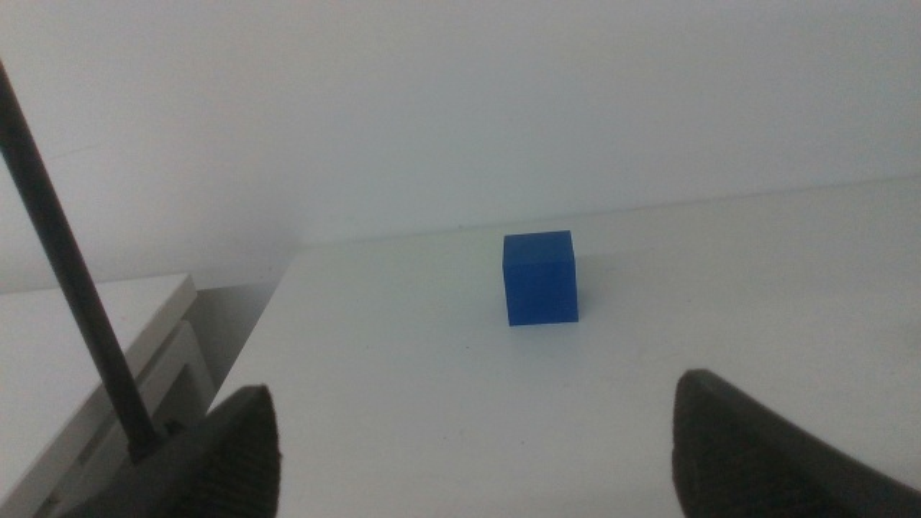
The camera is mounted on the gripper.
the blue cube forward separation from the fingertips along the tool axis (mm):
318
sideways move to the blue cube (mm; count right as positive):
+53
